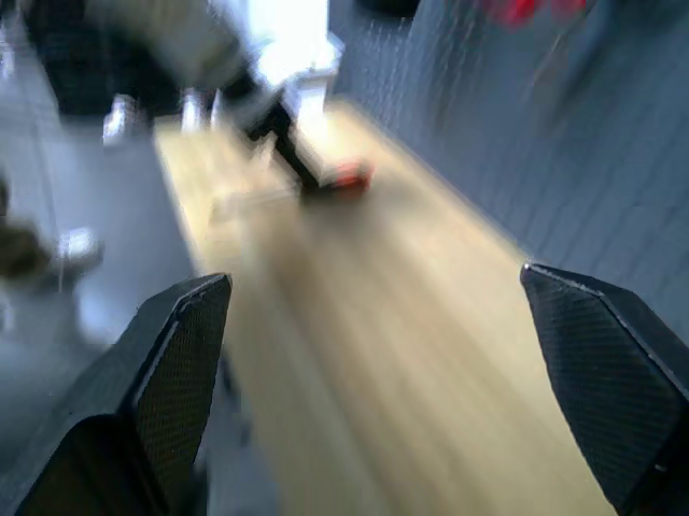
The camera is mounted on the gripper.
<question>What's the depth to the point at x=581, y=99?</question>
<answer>approx. 12.8 in</answer>
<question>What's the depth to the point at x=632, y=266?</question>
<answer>approx. 12.9 in</answer>
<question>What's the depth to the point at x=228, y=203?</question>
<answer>approx. 18.0 in</answer>
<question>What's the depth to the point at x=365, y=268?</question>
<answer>approx. 15.4 in</answer>
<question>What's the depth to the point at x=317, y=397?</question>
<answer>approx. 11.4 in</answer>
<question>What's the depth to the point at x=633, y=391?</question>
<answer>approx. 2.6 in</answer>
